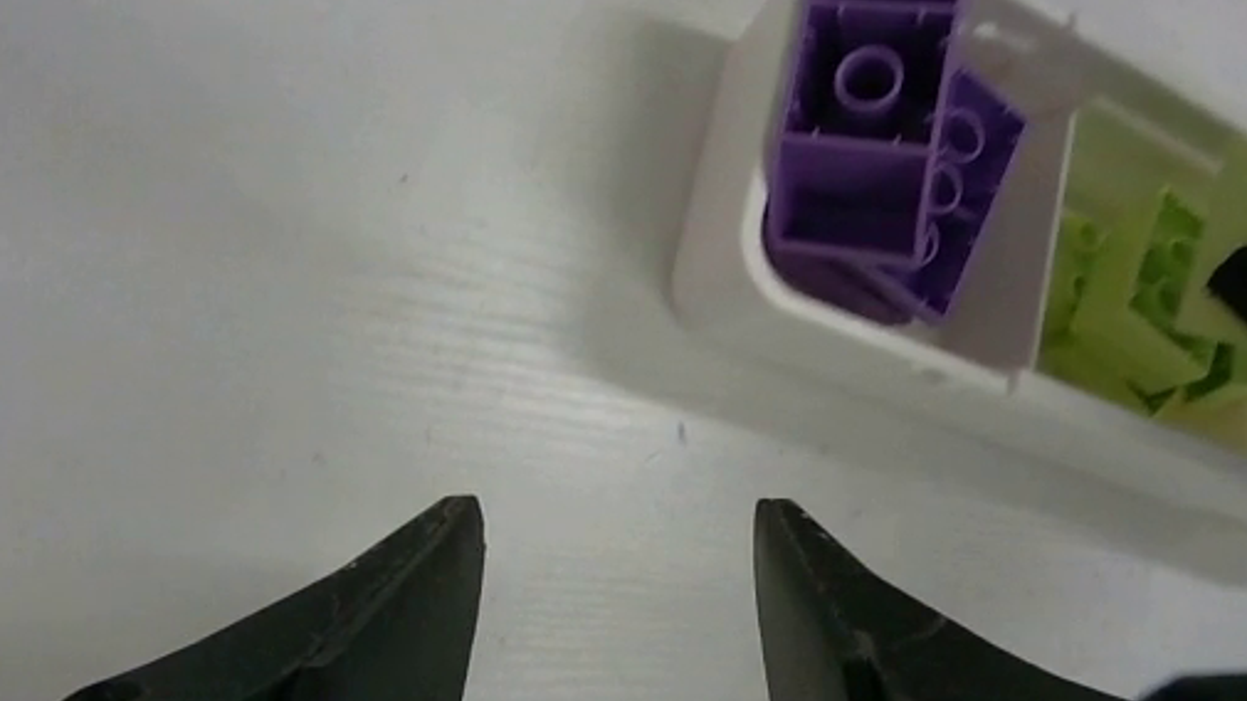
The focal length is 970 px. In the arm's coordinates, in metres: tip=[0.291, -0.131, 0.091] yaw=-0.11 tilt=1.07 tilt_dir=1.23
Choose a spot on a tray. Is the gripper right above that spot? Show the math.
Tray: pixel (709, 265)
Spot straight below the gripper: (501, 528)
Offset right in the image ≈ 0.039 m
Offset up in the image ≈ 0.060 m
Image right, in the arm's axes = (cos(yaw), sin(yaw)) = (cos(-0.11), sin(-0.11)) = (0.994, -0.110)
Image up, in the arm's axes = (-sin(yaw), cos(yaw)) = (0.110, 0.994)
Move = offset right · image right + offset up · image up = 0.039 · (0.994, -0.110) + 0.060 · (0.110, 0.994) = (0.045, 0.055) m
Target = tip + move = (0.291, -0.131) + (0.045, 0.055) = (0.336, -0.076) m
Length of the move = √(0.045² + 0.055²) = 0.071 m
Lined up (within 0.02 m)? 0.071 ≥ 0.02, so no
